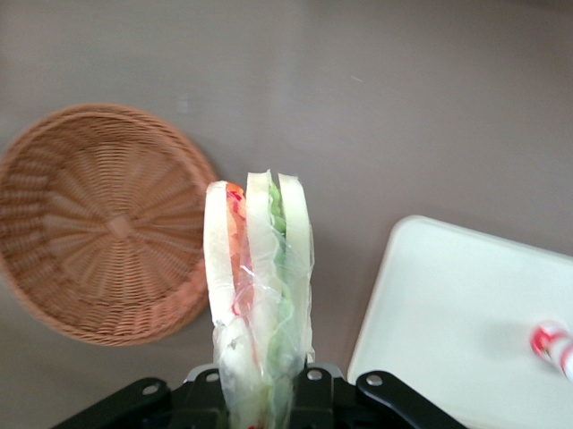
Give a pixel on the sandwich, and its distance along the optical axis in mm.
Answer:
(259,294), 124 mm

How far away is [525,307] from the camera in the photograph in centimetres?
46.7

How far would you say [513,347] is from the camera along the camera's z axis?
1.555 ft

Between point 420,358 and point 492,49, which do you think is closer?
point 492,49

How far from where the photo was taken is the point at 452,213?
1.500 feet

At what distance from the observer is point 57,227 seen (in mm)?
459

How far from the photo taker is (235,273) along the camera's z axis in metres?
0.132

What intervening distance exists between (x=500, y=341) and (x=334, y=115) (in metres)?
0.381

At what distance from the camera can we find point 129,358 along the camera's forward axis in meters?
0.491

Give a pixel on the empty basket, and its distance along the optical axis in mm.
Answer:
(98,222), 455 mm

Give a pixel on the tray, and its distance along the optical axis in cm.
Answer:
(448, 313), 47.0 cm

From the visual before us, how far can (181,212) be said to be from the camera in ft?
1.478

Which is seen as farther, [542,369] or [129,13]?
[542,369]

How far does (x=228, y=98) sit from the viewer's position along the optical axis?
1.464 ft

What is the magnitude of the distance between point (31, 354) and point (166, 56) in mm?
457

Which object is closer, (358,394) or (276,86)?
(358,394)

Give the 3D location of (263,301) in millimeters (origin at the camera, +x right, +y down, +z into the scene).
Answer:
(-9, 29, 122)

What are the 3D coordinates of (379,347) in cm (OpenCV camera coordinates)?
(12.4, 17.6, 47.7)

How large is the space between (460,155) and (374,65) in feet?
0.525

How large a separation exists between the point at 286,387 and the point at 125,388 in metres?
0.050
